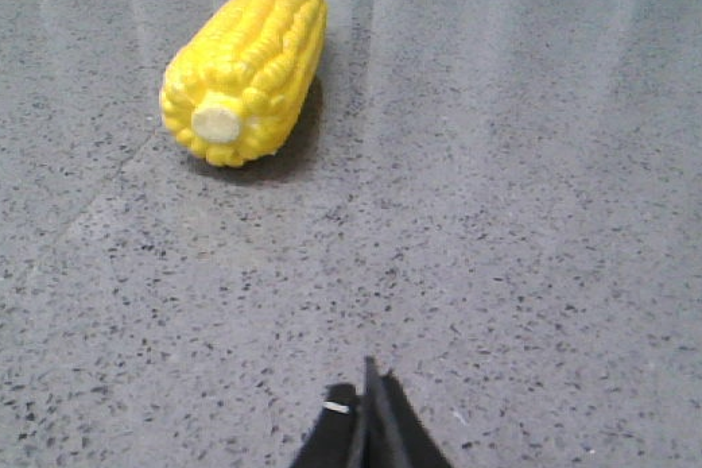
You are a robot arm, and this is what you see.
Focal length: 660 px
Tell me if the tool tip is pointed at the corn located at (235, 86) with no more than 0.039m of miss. no
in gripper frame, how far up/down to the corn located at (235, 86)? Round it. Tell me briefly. It's 0.04m up in the gripper's frame.
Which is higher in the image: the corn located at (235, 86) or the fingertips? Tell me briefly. In the image, the corn located at (235, 86) appears higher than the fingertips.
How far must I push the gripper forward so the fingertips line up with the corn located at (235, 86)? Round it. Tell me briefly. Estimated 0.14m.
